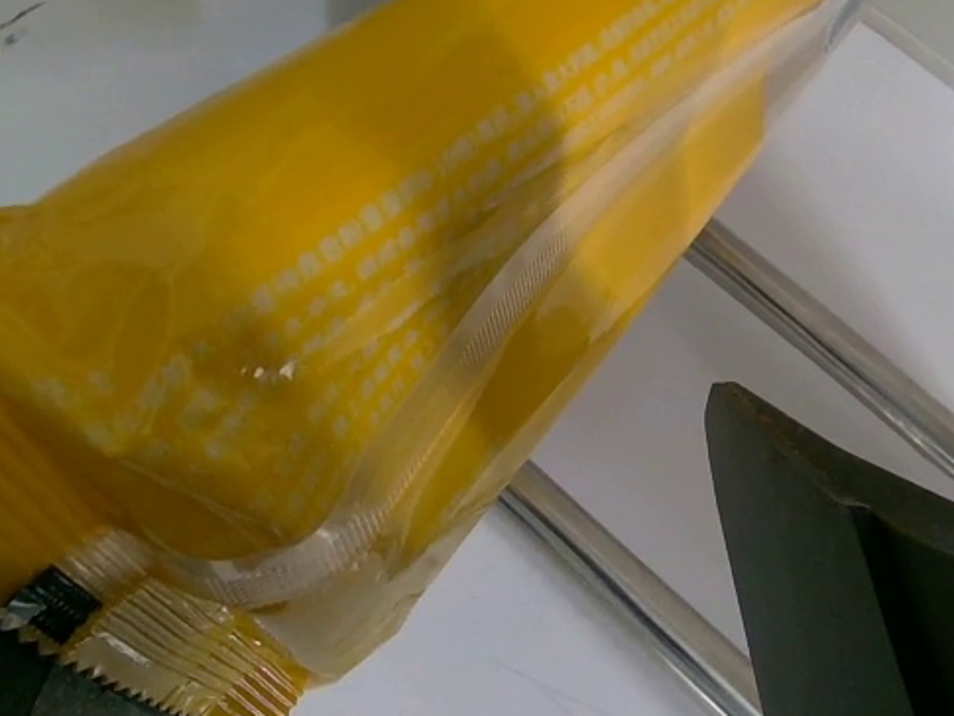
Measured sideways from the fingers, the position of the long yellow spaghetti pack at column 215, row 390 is 1 inch to the left.
